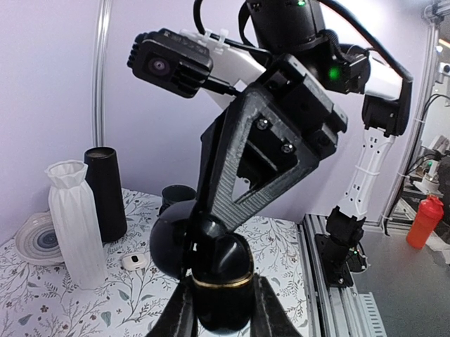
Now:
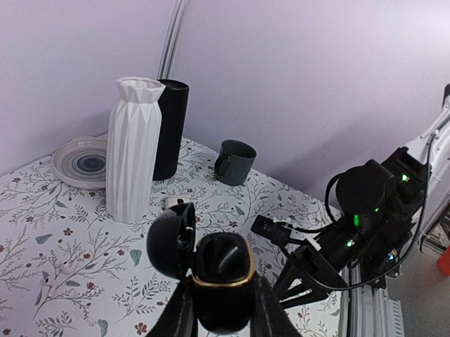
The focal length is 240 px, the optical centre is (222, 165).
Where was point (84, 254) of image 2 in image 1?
[63, 326]
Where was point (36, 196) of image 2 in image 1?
[9, 281]
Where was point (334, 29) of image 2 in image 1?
hidden
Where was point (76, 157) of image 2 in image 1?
[36, 236]
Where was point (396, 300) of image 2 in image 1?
[368, 293]
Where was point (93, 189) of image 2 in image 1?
[56, 264]
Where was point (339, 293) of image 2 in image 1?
[304, 304]
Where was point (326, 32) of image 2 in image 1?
hidden
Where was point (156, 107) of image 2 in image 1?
[84, 186]
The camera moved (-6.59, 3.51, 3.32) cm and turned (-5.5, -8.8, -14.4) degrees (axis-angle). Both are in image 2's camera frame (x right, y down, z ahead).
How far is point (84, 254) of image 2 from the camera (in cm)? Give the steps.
Match in image 1: (63, 326)
Lens distortion: too large to triangulate
Depth ≈ 31.0 cm
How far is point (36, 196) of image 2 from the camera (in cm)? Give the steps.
Match in image 1: (9, 281)
Lens distortion: too large to triangulate
Depth ≈ 36.2 cm
